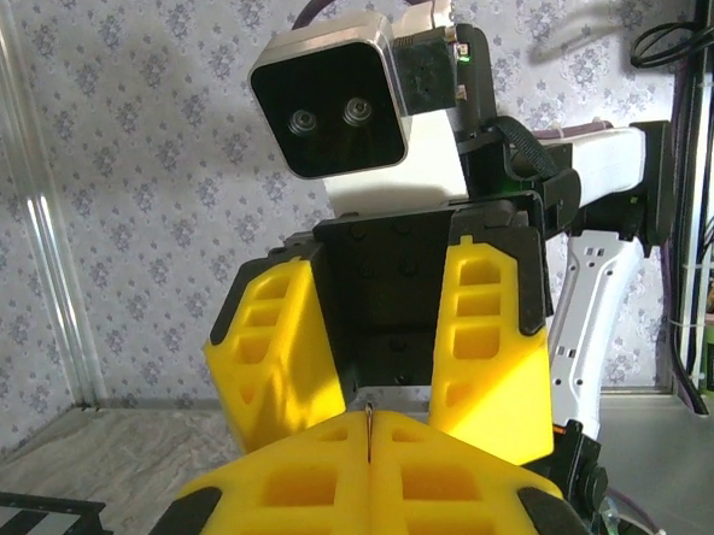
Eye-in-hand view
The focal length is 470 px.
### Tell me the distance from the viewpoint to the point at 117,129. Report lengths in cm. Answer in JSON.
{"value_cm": 77.1}

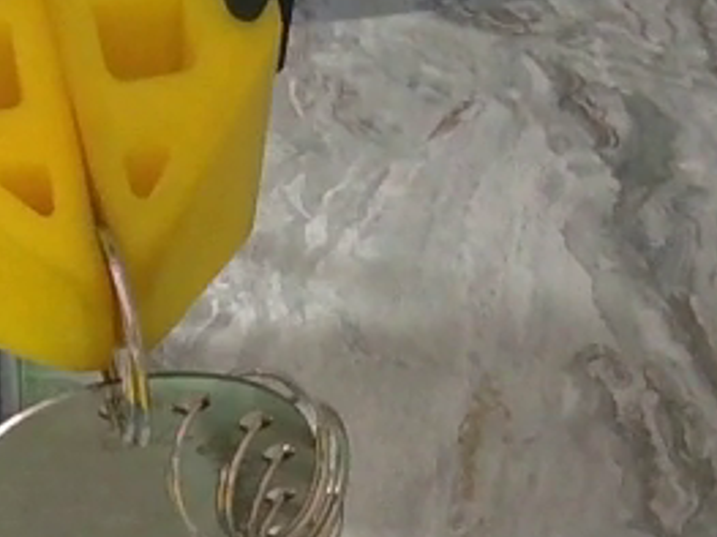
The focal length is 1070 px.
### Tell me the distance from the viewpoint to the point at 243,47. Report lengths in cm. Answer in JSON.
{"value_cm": 11.5}

